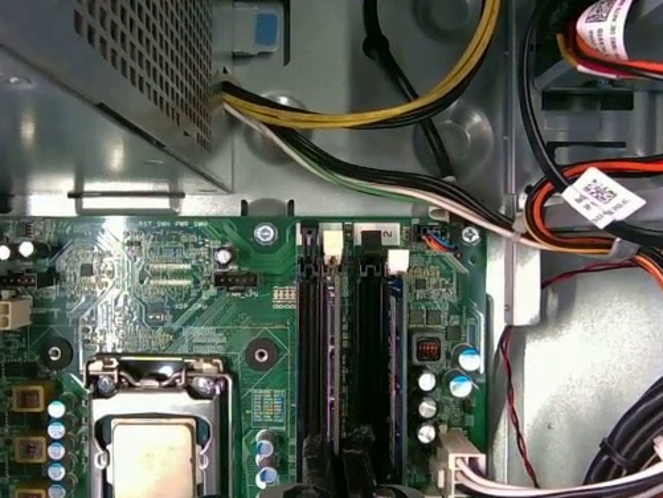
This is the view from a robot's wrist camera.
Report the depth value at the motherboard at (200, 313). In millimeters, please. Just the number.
186
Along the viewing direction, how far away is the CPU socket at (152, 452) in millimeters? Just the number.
179
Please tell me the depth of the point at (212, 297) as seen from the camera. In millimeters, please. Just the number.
186
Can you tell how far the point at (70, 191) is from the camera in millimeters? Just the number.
186
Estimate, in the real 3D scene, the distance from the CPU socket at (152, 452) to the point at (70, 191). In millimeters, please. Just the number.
98
